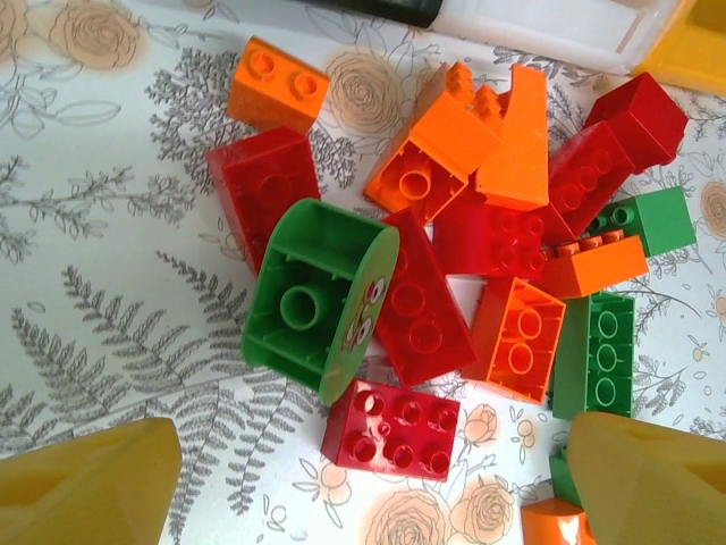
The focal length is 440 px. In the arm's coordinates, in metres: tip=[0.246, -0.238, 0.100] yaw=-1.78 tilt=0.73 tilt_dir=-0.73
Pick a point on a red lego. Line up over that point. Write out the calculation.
Red lego: at (383, 428)
Where the gripper would land: (284, 396)
Gap right in the picture ≈ 0.033 m
Gap up in the picture ≈ -0.011 m
Picture right, in the arm's axes = (cos(yaw), sin(yaw)) = (cos(-1.78), sin(-1.78)) = (-0.208, -0.978)
Picture up, in the arm's axes = (-sin(yaw), cos(yaw)) = (0.978, -0.208)
Move = gap right × picture right + gap up × picture up = 0.033 × (-0.208, -0.978) + (-0.011) × (0.978, -0.208) = (-0.018, -0.030) m
Goal = tip + move = (0.246, -0.238) + (-0.018, -0.030) = (0.228, -0.268) m
Distance to move = √((-0.018)² + (-0.030)²) = 0.035 m
Lined up already (within 0.02 m)? 0.035 ≥ 0.02, so no
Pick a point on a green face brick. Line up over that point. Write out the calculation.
Green face brick: at (329, 263)
Where the gripper would land: (284, 396)
Gap right in the picture ≈ 0.000 m
Gap up in the picture ≈ 0.043 m
Picture right, in the arm's axes = (cos(yaw), sin(yaw)) = (cos(-1.78), sin(-1.78)) = (-0.208, -0.978)
Picture up, in the arm's axes = (-sin(yaw), cos(yaw)) = (0.978, -0.208)
Move = gap right × picture right + gap up × picture up = 0.000 × (-0.208, -0.978) + 0.043 × (0.978, -0.208) = (0.042, -0.009) m
Goal = tip + move = (0.246, -0.238) + (0.042, -0.009) = (0.288, -0.247) m
Distance to move = √(0.042² + (-0.009)²) = 0.043 m
Lined up already (within 0.02 m)? 0.043 ≥ 0.02, so no
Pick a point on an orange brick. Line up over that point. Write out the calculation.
Orange brick: at (278, 91)
Where the gripper would land: (284, 396)
Gap right in the picture ≈ -0.012 m
Gap up in the picture ≈ 0.108 m
Picture right, in the arm's axes = (cos(yaw), sin(yaw)) = (cos(-1.78), sin(-1.78)) = (-0.208, -0.978)
Picture up, in the arm's axes = (-sin(yaw), cos(yaw)) = (0.978, -0.208)
Move = gap right × picture right + gap up × picture up = -0.012 × (-0.208, -0.978) + 0.108 × (0.978, -0.208) = (0.108, -0.011) m
Goal = tip + move = (0.246, -0.238) + (0.108, -0.011) = (0.354, -0.249) m
Distance to move = √(0.108² + (-0.011)²) = 0.109 m
Lined up already (within 0.02 m)? 0.109 ≥ 0.02, so no
